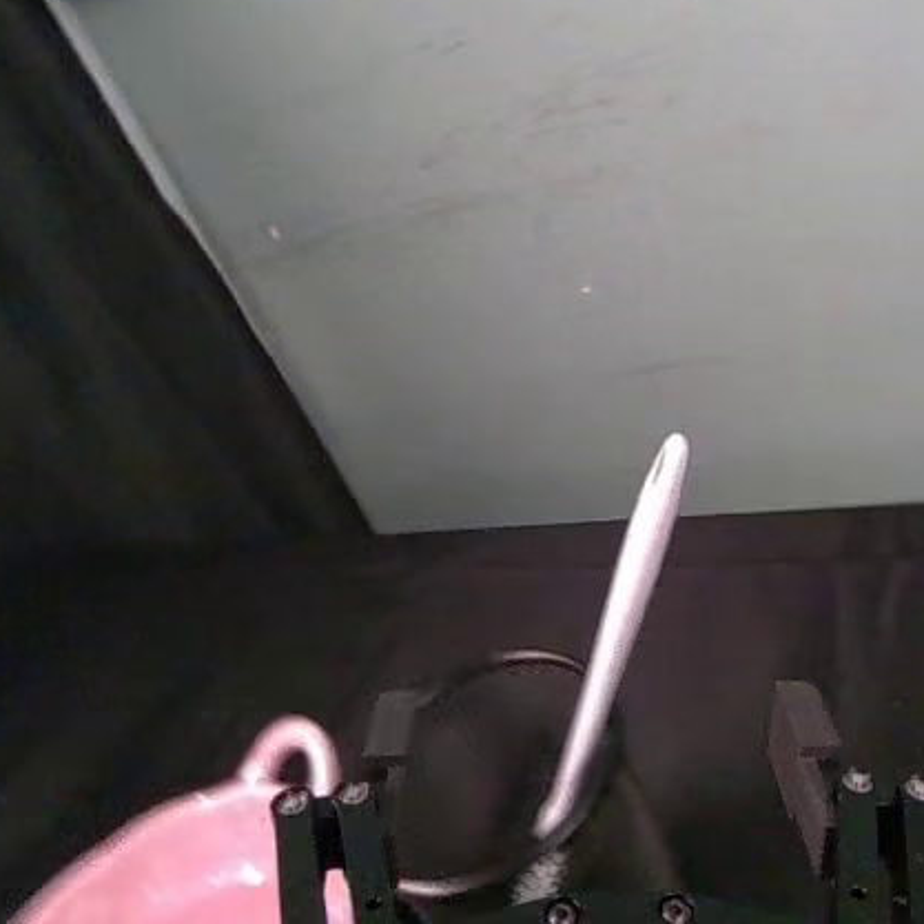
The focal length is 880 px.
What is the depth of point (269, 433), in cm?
98.9
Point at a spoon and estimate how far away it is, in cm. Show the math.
Pixel: (617, 637)
Endpoints: (550, 845), (680, 433)
Apparent size = √((680 - 550)² + (845 - 433)²) = 432 px
Physical size ≈ 12.2 cm
Distance from the camera = focal length · physical size / apparent size = 880 · 12.2 / 432 = 24.9 cm
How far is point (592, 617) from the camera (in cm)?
45.6
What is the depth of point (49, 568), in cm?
82.3
